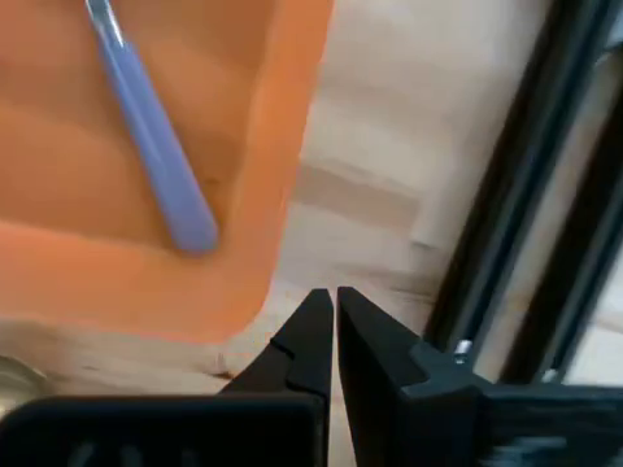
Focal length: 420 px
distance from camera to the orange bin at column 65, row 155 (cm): 15.6
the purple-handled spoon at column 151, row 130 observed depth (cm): 15.9
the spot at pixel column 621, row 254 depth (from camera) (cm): 21.1
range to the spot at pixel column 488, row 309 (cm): 19.8
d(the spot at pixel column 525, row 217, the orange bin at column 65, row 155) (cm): 19.6
